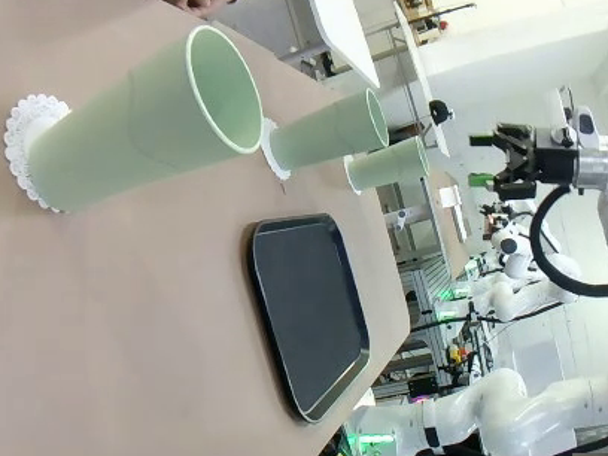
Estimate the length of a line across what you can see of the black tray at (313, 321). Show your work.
Actual size ~ 26.1 cm
Opposite edges: (285, 219), (336, 398)
Size in pixels = sqrt((336 - 285)**2 + (398 - 219)**2) = 186 px
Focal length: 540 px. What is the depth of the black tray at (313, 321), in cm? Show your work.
Distance from the camera = focal length * actual size / size in pixels = 540 * 26.1 / 186 = 75.8 cm
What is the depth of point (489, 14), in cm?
430.8
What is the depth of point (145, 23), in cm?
49.7
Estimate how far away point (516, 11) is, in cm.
424.6
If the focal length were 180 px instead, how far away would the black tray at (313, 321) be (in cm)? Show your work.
Distance from the camera = focal length * actual size / size in pixels = 180 * 26.1 / 186 = 25.3 cm
